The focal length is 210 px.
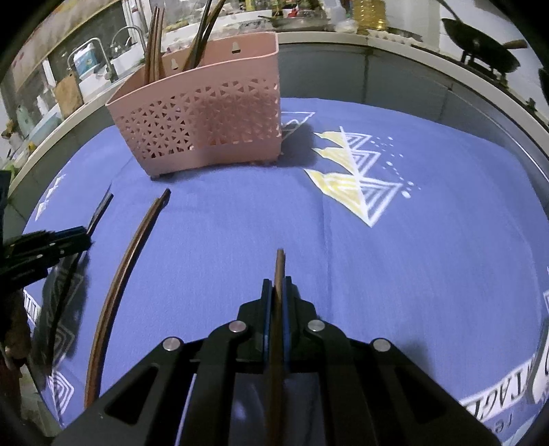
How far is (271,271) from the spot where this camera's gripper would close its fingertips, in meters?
0.014

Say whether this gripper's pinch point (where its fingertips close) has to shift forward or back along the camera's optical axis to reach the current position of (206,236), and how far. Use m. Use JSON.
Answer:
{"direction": "forward", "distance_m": 0.026}

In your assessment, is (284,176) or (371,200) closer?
(371,200)

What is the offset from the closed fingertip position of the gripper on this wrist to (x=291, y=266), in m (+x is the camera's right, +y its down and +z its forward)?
(0.008, -0.016, 0.007)

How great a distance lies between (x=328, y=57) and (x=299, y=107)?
508mm

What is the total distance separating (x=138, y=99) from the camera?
0.122 meters

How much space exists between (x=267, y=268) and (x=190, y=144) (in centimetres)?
13.4

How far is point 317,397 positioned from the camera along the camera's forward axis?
3.55 inches

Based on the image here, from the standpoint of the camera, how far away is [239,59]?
4.29 inches

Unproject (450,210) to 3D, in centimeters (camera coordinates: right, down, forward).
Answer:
(16.1, -2.3, 14.6)

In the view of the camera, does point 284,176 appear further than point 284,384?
Yes

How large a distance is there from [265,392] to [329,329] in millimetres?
60

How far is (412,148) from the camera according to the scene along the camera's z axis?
7.90 inches

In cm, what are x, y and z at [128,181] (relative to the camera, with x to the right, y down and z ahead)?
(-18.5, -6.6, 21.1)

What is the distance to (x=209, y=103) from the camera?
0.455 feet

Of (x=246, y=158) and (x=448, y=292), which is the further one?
(x=246, y=158)

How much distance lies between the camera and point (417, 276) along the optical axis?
12.0 cm

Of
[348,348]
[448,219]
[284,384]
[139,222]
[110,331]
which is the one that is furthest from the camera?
[139,222]

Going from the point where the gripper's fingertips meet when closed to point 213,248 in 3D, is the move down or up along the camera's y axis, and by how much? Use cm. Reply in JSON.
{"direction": "up", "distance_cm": 2.6}

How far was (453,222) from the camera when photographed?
0.454ft

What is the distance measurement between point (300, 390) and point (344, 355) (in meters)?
0.059

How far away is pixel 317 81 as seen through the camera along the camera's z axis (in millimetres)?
598

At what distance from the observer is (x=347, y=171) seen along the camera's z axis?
17.9 cm

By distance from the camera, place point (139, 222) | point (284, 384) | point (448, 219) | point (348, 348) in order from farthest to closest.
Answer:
point (139, 222), point (448, 219), point (284, 384), point (348, 348)

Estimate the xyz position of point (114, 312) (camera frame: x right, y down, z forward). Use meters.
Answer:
(-0.131, 0.063, 0.125)

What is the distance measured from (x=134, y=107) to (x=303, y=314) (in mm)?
202

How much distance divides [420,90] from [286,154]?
564 mm
